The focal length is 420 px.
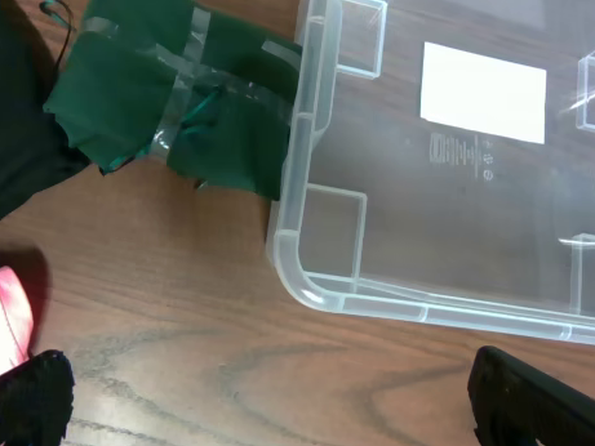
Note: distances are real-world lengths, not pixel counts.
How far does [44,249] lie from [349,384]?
24.6 cm

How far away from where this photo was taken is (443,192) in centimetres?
36.8

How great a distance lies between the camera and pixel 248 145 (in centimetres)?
27.3

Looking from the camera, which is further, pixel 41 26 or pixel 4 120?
pixel 41 26

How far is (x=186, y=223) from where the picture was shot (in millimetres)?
307

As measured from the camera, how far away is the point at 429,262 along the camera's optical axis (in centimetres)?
35.7

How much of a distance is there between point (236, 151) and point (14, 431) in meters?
0.22

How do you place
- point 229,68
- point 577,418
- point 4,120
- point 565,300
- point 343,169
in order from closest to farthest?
point 577,418, point 4,120, point 229,68, point 343,169, point 565,300

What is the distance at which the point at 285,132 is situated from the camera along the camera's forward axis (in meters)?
0.29

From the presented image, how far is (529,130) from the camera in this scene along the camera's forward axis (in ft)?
1.31

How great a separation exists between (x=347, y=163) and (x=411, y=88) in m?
0.09

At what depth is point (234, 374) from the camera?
305 millimetres

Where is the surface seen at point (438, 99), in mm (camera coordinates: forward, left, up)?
(376, -122, 108)

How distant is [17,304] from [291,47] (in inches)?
9.77

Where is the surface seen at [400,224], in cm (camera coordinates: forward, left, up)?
(35.4, -8.4, -0.2)

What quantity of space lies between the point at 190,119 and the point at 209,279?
0.381ft

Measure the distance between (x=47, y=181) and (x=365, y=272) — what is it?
241 millimetres

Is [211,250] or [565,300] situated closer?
[211,250]

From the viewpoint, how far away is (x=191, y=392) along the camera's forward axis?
29.6cm

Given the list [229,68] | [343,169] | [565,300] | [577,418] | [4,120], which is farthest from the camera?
[565,300]

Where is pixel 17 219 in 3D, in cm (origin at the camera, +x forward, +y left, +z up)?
(27.6, 19.6, 0.2)

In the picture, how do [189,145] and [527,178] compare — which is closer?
[189,145]

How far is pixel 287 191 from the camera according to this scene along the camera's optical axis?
7.64 inches
